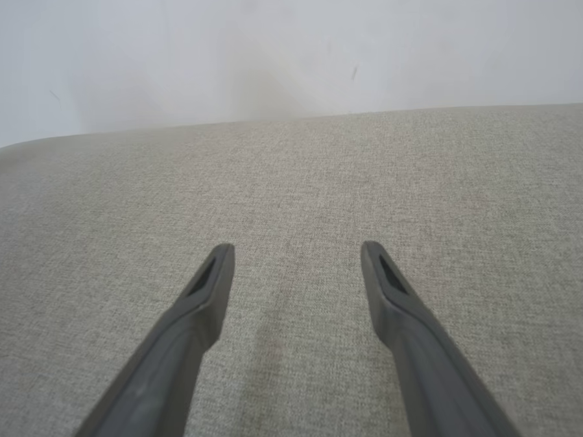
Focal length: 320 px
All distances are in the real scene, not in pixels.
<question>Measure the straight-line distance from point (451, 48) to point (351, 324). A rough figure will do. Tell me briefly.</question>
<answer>Straight line: 41 centimeters.</answer>
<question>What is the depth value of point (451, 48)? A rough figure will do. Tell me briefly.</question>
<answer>I'd estimate 39 centimeters.</answer>
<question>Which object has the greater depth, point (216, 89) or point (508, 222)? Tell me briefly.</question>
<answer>That's point (216, 89).</answer>
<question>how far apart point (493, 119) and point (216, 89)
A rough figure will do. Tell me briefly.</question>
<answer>About 41 centimeters apart.</answer>
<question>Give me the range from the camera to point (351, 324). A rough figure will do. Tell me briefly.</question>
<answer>Estimated at 13 centimeters.</answer>
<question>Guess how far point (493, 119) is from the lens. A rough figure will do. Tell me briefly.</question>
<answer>It's roughly 25 centimeters from the lens.</answer>
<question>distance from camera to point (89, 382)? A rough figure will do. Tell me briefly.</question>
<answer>Roughly 14 centimeters.</answer>
